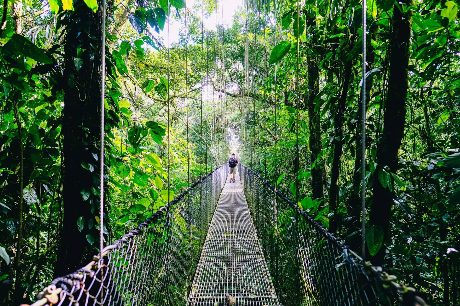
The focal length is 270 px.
Physically, the green leaf at (x=374, y=239) is about 0.24 m in length.
Side to side, the width of the green leaf at (x=374, y=239) is about 0.13 m.
